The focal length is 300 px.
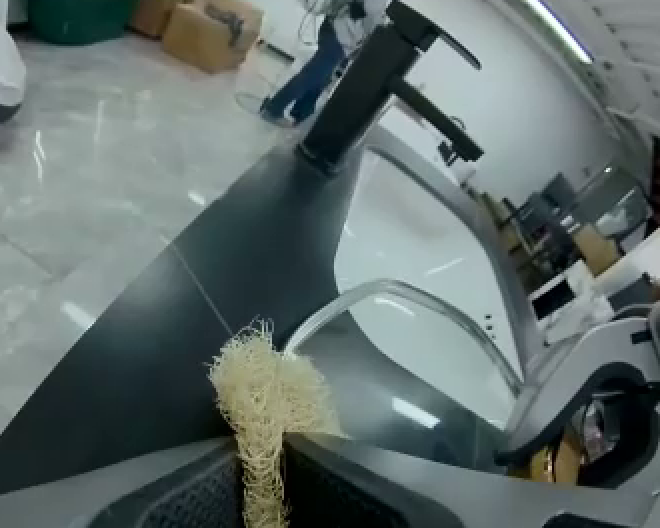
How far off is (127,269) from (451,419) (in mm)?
1066

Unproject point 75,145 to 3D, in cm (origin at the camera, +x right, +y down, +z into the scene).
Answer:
(-116.6, -60.1, 107.8)

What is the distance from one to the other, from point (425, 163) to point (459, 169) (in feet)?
15.505

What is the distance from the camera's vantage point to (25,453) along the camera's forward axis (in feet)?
0.203

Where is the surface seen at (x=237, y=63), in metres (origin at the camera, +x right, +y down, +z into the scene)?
(-0.887, -2.148, 2.812)

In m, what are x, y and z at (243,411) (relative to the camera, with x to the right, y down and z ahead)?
(-0.024, 0.043, 0.079)

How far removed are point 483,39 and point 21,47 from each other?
5465mm

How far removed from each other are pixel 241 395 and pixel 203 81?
2.934 m

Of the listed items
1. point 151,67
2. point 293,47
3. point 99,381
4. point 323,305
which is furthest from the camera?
point 293,47

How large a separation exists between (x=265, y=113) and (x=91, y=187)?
1.800 metres

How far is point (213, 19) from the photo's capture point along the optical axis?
219.6 centimetres

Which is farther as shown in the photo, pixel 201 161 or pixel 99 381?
pixel 201 161

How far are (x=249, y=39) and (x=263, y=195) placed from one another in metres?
3.274

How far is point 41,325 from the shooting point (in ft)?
2.029

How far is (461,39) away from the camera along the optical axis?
3.967 m

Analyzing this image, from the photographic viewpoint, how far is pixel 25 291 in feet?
2.071

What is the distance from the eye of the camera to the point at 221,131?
1.897m

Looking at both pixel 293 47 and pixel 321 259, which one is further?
pixel 293 47

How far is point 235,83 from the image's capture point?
8.562 ft

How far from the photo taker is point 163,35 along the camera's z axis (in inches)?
92.65

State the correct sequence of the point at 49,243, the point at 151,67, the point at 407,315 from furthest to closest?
the point at 151,67, the point at 49,243, the point at 407,315

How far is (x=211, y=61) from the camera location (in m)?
2.388

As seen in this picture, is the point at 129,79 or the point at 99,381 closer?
the point at 99,381
